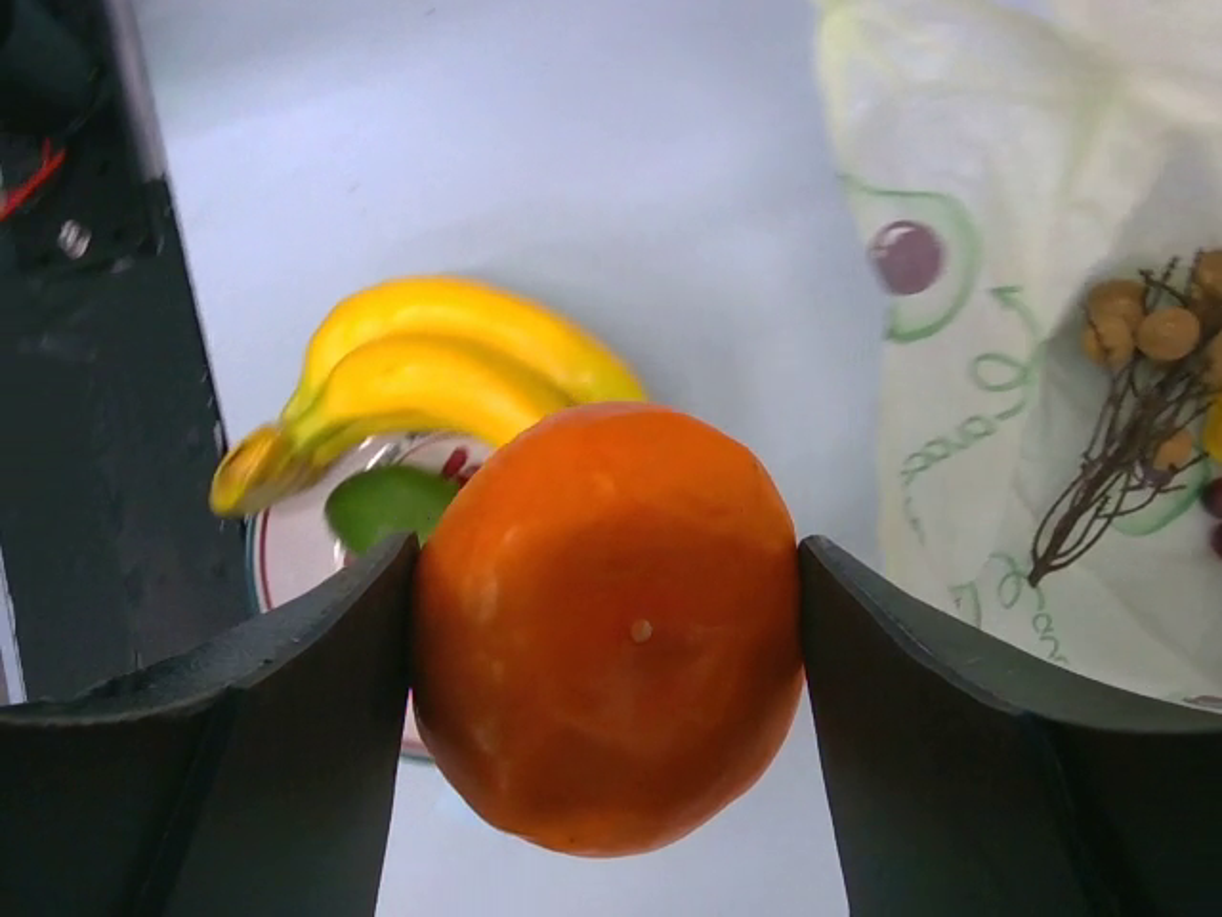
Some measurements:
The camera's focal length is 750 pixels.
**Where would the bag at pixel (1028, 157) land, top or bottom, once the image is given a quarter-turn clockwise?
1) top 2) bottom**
2

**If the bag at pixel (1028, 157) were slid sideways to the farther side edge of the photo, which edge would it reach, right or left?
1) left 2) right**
1

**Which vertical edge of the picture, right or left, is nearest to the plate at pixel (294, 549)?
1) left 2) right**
1

